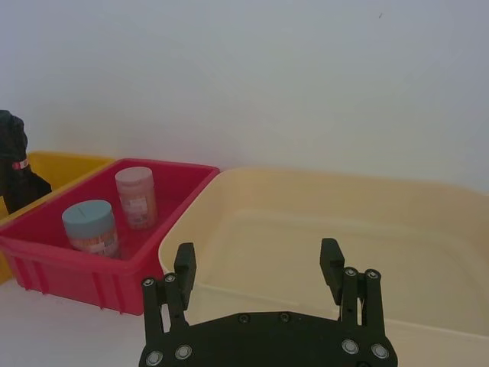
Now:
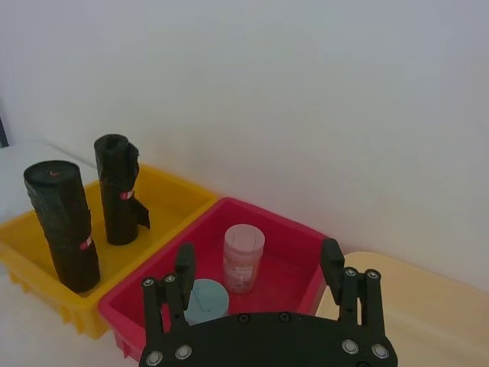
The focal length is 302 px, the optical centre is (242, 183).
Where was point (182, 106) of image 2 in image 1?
[65, 85]
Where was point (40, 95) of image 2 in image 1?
out of view
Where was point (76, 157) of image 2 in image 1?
out of view
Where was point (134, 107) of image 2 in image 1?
[21, 98]
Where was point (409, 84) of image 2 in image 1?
[228, 18]
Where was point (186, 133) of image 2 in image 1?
[75, 110]
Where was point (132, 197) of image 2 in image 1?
[27, 169]
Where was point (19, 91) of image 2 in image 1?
out of view
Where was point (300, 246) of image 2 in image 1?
[192, 181]
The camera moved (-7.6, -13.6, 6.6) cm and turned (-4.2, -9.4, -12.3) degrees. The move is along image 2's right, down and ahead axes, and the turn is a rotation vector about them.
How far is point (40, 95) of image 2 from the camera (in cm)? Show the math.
Match in image 1: out of view, so can't triangulate
Depth ≈ 61.9 cm
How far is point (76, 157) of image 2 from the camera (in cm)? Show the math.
Match in image 1: out of view, so can't triangulate
Depth ≈ 63.0 cm
